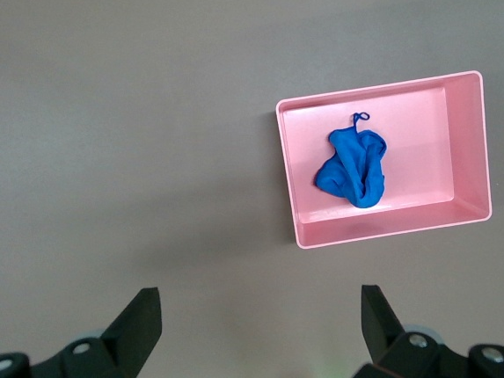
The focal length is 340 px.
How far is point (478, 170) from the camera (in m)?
0.559
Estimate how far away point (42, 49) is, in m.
0.598
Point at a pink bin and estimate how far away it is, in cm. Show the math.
Position in the image: (428, 119)
Edge pixels: (287, 175), (486, 145)
Size in pixels = sqrt((486 - 287)^2 + (175 - 145)^2) = 201 px
Real size ≈ 33.4 cm
Depth = focal length * real size / size in pixels = 340 * 33.4 / 201 = 56.5 cm
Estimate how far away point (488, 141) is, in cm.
62.6
